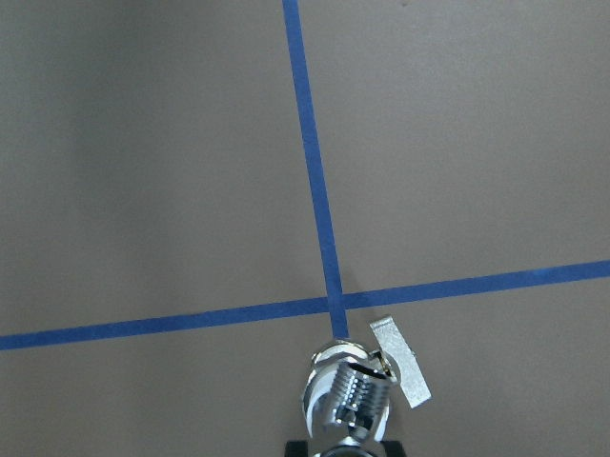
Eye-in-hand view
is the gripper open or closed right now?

can't tell, it's barely in view

Please give distance of the point at (x=279, y=291) from the shiny threaded chrome pipe fitting at (x=352, y=397). Round it.

14 centimeters

Can you tell me which is farther away, the shiny threaded chrome pipe fitting at (x=352, y=397) or the point at (x=579, y=190)?

the point at (x=579, y=190)

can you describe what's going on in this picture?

it's a view of a plain grey surface with blue lines that meet near the lower middle. close to where they meet there's a shiny metal piece, with something pale and rounded around it and a light flat strip beside it. some dark parts poke in at the bottom edge, and the rest of the surface is mostly empty.

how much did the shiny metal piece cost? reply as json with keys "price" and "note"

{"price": null, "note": "can't tell the price from a photo"}

